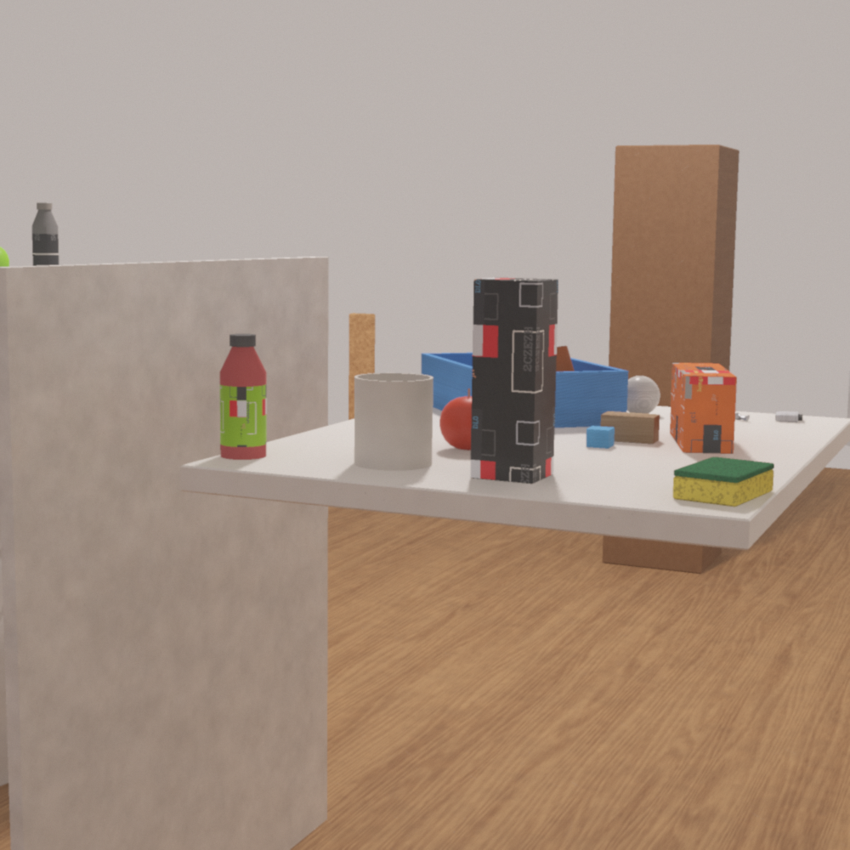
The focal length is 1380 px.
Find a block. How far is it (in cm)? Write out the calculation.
Position in the image: (632, 427)
Edge pixels: (601, 426), (659, 429)
Apparent span = sqrt((659 - 601)**2 + (429 - 426)**2) = 58 px
True span ~ 7.2 cm
Distance = focal length * true span / apparent span = 1380 * 7.2 / 58 = 171.3 cm
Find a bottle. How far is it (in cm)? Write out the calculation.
Position in the image: (243, 401)
Edge pixels: (242, 334), (243, 459)
Apparent span = sqrt((243 - 242)**2 + (459 - 334)**2) = 125 px
True span ~ 14.2 cm
Distance = focal length * true span / apparent span = 1380 * 14.2 / 125 = 156.8 cm
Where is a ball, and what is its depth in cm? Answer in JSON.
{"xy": [642, 395], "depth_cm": 196.7}
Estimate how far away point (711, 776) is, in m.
2.666
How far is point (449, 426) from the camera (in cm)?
164.4
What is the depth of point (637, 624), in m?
3.683
